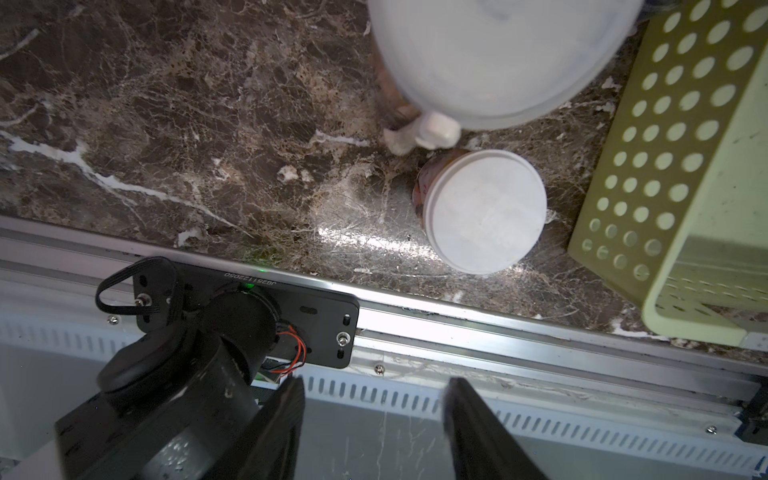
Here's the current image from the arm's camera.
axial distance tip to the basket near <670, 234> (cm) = 6.7
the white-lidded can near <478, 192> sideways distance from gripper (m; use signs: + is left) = -0.054
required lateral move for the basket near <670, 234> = right
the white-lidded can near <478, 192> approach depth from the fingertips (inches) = 3.0
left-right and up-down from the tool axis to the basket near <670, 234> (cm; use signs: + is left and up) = (-15.7, 2.5)
